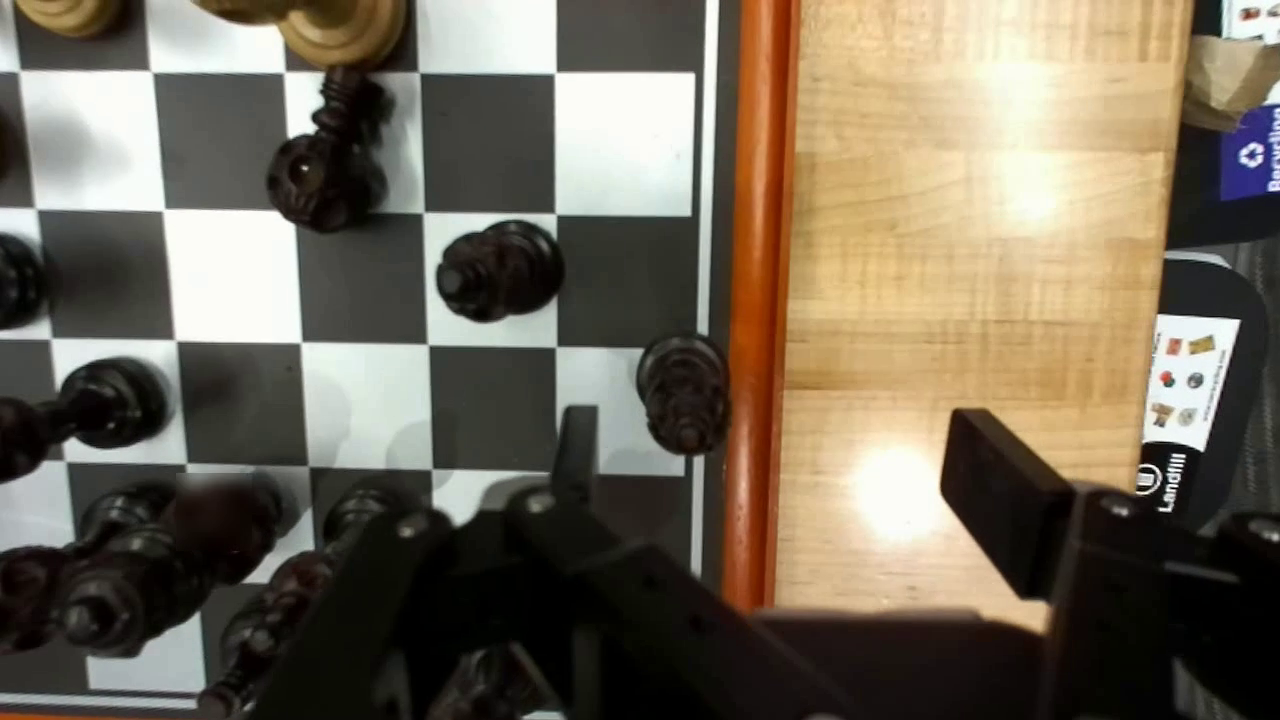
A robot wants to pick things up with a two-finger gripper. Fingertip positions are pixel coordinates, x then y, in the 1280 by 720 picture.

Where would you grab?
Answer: [[140, 483], [206, 643]]

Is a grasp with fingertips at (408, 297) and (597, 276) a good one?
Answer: Yes

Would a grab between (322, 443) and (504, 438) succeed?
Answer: No

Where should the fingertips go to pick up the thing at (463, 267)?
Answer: [[421, 274], [579, 263]]

